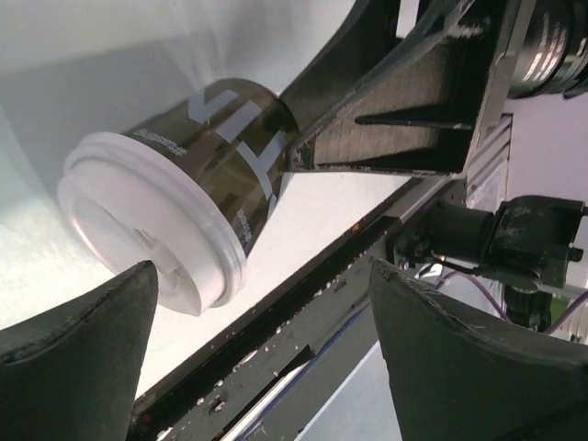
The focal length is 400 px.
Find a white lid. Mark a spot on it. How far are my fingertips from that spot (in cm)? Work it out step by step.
Where the fingertips would meet: at (262, 269), depth: about 14.9 cm
White lid: at (143, 216), depth: about 13.1 cm
Forward = object depth - fingertip depth = 13.1 - 14.9 = -1.8 cm
Right of the fingertips: about -3.9 cm
Down from the fingertips: about -2.0 cm
Distance = sqrt(forward^2 + right^2 + down^2) = sqrt((-1.8)^2 + (-3.9)^2 + (-2.0)^2) = 4.7 cm
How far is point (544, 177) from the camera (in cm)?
65.7
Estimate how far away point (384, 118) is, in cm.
17.3
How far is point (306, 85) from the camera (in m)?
0.224
